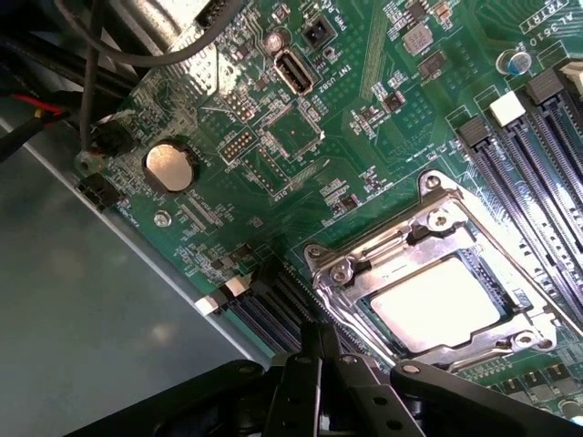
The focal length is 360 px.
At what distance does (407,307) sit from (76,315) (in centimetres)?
16.6

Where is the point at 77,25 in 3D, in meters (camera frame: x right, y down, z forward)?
(-0.054, -0.050, 0.090)

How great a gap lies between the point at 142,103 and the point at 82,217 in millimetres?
60

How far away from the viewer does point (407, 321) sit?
0.157 metres

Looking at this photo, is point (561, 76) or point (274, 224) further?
point (274, 224)

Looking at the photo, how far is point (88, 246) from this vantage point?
0.544ft

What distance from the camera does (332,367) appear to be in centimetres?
10.7

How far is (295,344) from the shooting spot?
0.180 m

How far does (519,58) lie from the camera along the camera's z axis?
104mm

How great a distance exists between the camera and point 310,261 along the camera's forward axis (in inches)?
6.29

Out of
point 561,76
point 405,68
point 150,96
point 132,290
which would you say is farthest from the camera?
point 132,290

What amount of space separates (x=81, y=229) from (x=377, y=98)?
0.457 ft

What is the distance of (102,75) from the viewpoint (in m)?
0.147

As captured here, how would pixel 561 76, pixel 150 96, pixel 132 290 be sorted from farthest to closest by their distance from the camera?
1. pixel 132 290
2. pixel 150 96
3. pixel 561 76

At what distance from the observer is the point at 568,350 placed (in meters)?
0.158

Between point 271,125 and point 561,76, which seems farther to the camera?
point 271,125

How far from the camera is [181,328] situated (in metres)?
0.175

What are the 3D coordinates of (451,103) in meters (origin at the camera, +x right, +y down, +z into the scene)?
(0.054, -0.040, 0.120)

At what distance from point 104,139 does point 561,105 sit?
15.1 centimetres

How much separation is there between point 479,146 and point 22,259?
0.204 m

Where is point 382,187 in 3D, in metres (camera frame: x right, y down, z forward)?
(0.035, -0.014, 0.139)

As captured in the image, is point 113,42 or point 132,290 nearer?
point 113,42

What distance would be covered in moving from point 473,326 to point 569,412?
75 mm
